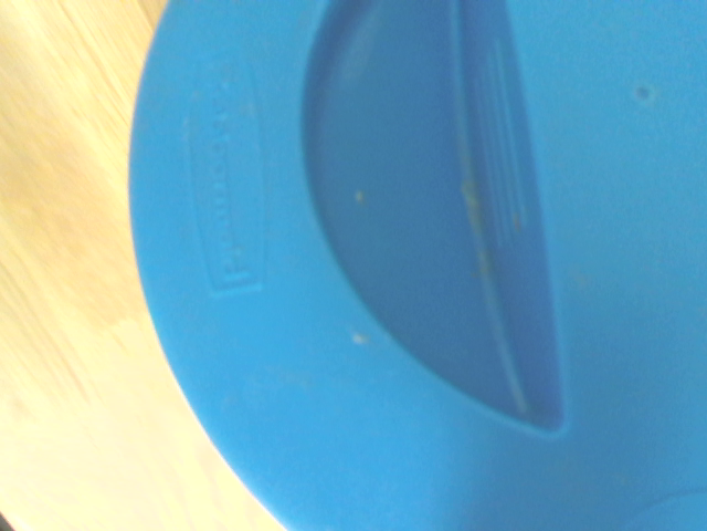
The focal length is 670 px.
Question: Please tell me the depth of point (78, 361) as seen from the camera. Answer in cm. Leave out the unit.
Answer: 37.8

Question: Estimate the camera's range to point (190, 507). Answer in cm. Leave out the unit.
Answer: 41.7

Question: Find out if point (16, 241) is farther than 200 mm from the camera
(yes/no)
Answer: Yes.

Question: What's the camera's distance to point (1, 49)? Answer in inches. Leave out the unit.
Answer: 12.6

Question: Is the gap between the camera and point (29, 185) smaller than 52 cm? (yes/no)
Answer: Yes.

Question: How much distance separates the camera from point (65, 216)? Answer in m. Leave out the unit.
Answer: 0.349

